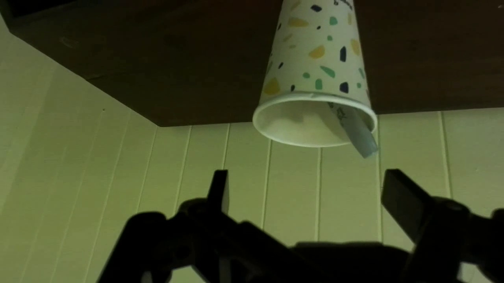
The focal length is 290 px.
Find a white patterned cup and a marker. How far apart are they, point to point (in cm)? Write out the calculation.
White patterned cup: pixel (315, 59), depth ≈ 19.1 cm
Marker: pixel (359, 134), depth ≈ 21.0 cm
Offset in the image plane ≈ 6.1 cm
Depth offset = 21.0 - 19.1 = 1.9 cm
Distance = √(offset in the image plane² + depth offset²) = √(6.1² + 1.9²) = 6.4 cm
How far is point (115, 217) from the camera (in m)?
0.560
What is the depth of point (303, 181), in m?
0.448
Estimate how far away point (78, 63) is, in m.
0.375
